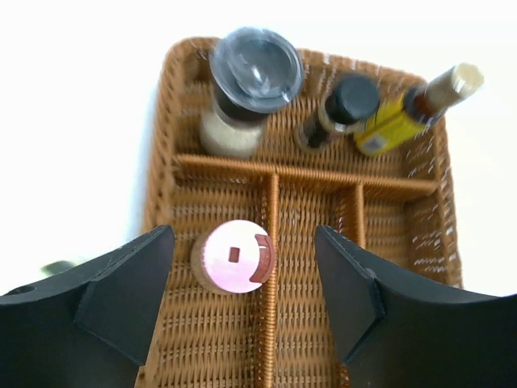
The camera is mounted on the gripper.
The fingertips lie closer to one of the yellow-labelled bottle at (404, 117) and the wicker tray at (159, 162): the wicker tray.
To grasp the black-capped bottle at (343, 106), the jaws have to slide right.
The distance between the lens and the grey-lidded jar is 8.2 inches.
